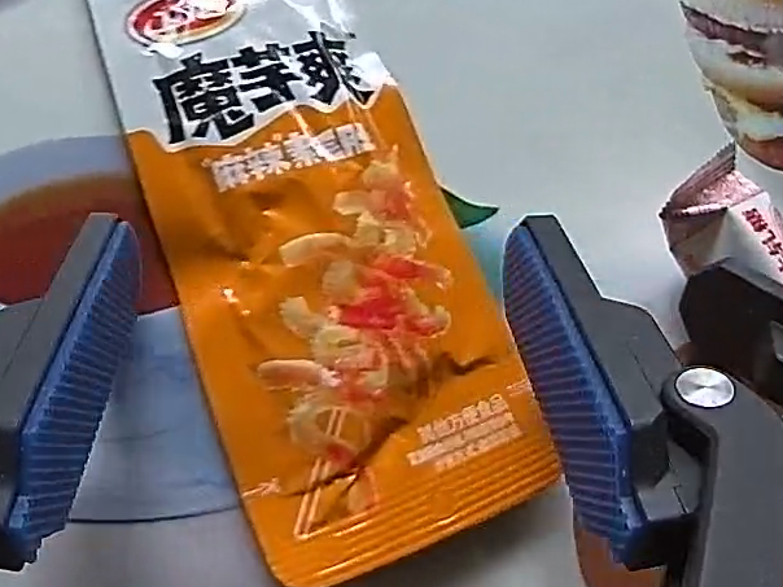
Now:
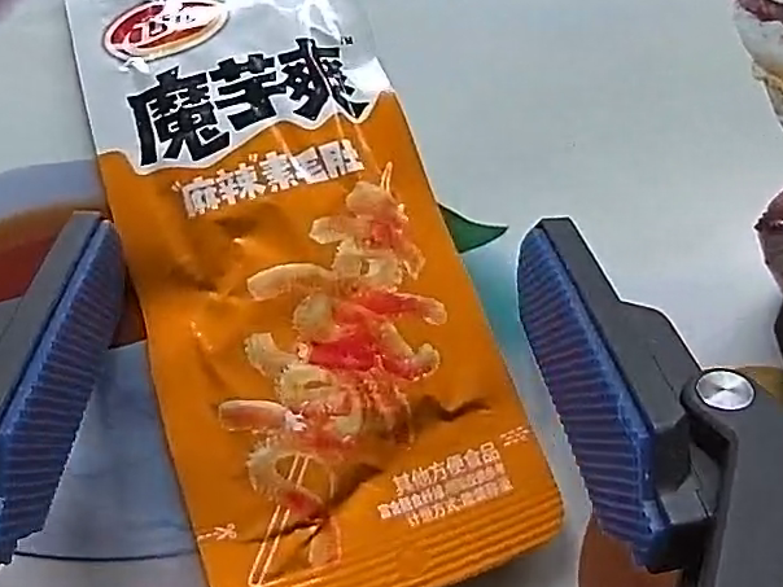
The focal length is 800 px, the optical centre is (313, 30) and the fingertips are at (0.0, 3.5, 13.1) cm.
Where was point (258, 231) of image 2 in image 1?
[285, 204]
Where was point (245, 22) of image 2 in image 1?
[261, 15]
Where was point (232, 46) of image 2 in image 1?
[250, 35]
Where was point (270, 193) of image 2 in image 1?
[294, 169]
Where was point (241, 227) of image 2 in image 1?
[269, 200]
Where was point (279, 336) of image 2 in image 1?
[311, 299]
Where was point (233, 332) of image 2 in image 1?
[268, 297]
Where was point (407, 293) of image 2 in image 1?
[420, 260]
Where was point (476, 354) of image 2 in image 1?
[481, 316]
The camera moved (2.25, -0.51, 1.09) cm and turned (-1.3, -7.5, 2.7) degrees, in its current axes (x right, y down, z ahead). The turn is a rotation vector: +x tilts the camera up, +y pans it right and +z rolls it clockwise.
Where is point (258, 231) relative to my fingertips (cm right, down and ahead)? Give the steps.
In image 1: (285, 204)
Lens distortion: small
With the camera's turn undone = (285, 204) rotated by (1.3, 7.5, -2.7) degrees = (398, 184)
Parallax in x = 398 - 258 = 140 px
Pixels from centre = 398 - 313 = 85 px
Depth = (focal length · move right - pixels from centre · move ahead) / parallax = (800 · 2.25 - 85 · 1.09) / 140 = (1800 - 92.65) / 140 = 1707.35 / 140 = 12.2 cm
Right of the camera = (x - centre x) · depth / focal length = (258 - 313) · 12.2 / 800 = -0.8 cm
Down from the camera = (y - centre y) · depth / focal length = (231 - 30) · 12.2 / 800 = 3.1 cm
Offset = (right, down, depth) - fingertips = (-0.8, 3.1, 12.2) - (0.0, 3.5, 13.1) = (-0.8, -0.4, -0.9) cm
Between the fingers? yes
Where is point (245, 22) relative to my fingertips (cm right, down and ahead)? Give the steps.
In image 1: (261, 15)
Lens distortion: small
With the camera's turn undone = (261, 15) rotated by (1.3, 7.5, -2.7) degrees = (365, -3)
Parallax in x = 365 - 245 = 120 px
Pixels from centre = 365 - 313 = 52 px
Depth = (focal length · move right - pixels from centre · move ahead) / parallax = (800 · 2.25 - 52 · 1.09) / 120 = (1800 - 56.68) / 120 = 1743.32 / 120 = 14.5 cm
Right of the camera = (x - centre x) · depth / focal length = (245 - 313) · 14.5 / 800 = -1.2 cm
Down from the camera = (y - centre y) · depth / focal length = (22 - 30) · 14.5 / 800 = -0.1 cm
Offset = (right, down, depth) - fingertips = (-1.2, -0.1, 14.5) - (0.0, 3.5, 13.1) = (-1.2, -3.6, 1.4) cm
Between the fingers? no
